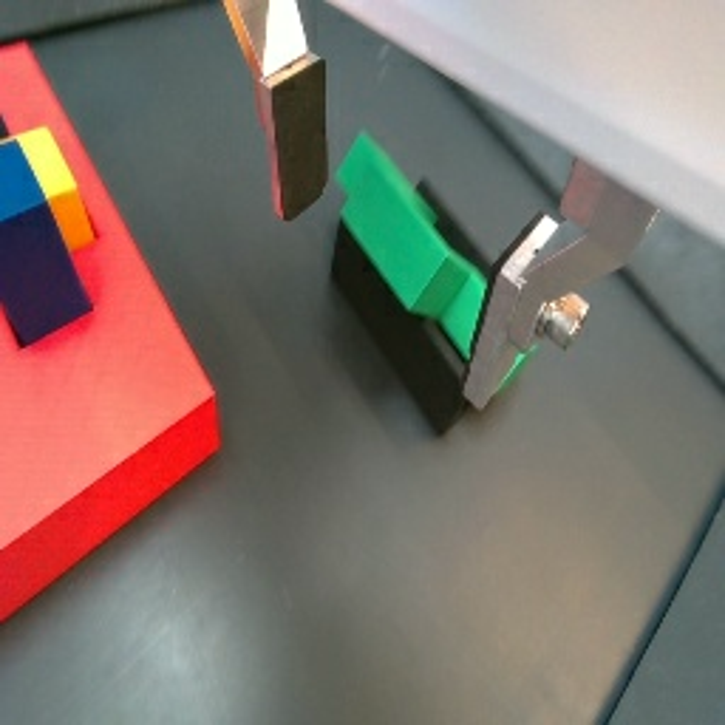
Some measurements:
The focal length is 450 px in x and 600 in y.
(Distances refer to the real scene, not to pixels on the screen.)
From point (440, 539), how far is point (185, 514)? About 5.8 inches.
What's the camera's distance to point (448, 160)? About 16.3 inches.
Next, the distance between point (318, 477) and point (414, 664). About 3.6 inches.
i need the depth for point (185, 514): About 9.5 inches.
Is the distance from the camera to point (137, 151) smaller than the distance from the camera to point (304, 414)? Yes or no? No.
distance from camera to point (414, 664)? About 9.2 inches.
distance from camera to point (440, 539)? About 10.4 inches.
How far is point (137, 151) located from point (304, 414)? About 8.2 inches.
